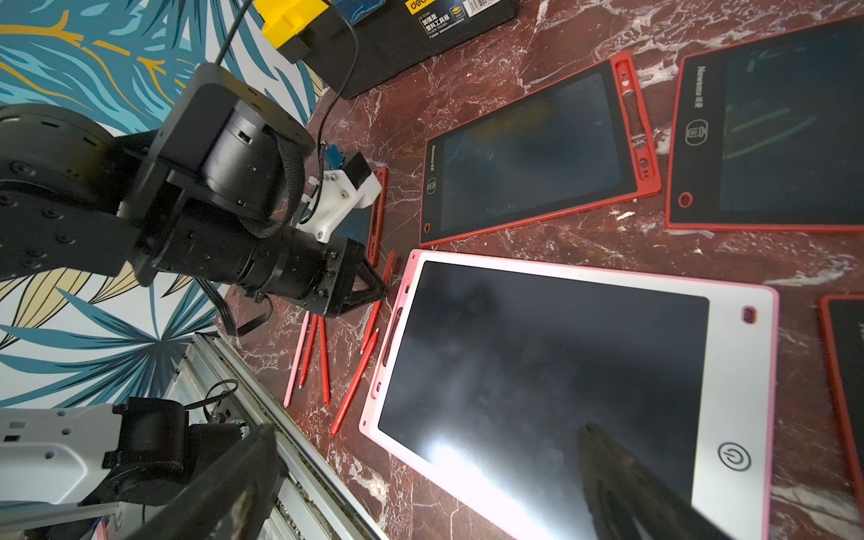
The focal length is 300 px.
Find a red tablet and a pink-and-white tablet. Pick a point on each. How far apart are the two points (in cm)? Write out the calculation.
Red tablet: at (556, 154), depth ≈ 28.7 cm
Pink-and-white tablet: at (526, 349), depth ≈ 24.6 cm
Difference across the image ≈ 16.7 cm
Depth difference = 28.7 − 24.6 = 4.1 cm
Straight-line distance = √(difference across the image² + depth difference²) = √(16.7² + 4.1²) = 17.2 cm
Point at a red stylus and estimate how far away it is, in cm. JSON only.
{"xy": [367, 355], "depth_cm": 33.9}
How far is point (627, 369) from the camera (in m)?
0.206
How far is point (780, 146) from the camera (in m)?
0.198
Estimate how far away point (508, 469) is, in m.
0.226
